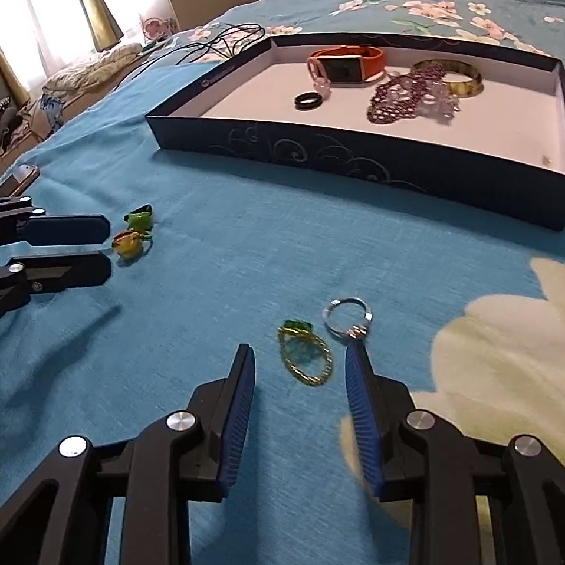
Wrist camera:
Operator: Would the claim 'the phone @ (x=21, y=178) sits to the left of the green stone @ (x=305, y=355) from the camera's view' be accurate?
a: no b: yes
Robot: b: yes
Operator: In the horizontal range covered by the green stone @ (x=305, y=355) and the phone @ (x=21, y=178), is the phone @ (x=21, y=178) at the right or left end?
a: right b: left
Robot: b: left
